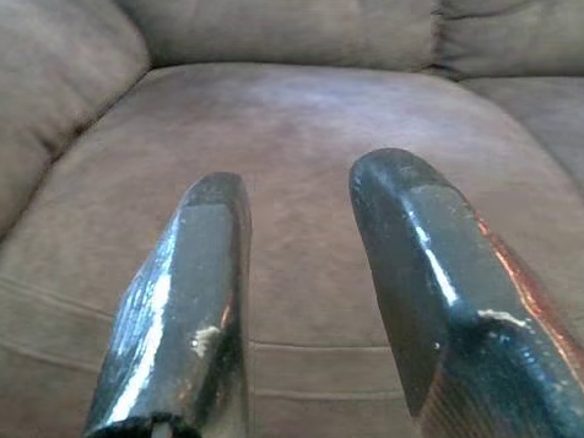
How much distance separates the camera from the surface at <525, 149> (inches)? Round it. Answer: Estimated at 20 in.
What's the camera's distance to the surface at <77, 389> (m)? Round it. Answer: Looks like 0.35 m.
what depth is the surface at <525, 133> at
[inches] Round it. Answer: Approximately 22 in.
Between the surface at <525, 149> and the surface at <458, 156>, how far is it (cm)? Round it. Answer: Estimated: 10 cm.
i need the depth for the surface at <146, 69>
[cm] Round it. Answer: Estimated at 71 cm.
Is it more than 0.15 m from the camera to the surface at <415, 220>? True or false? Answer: False
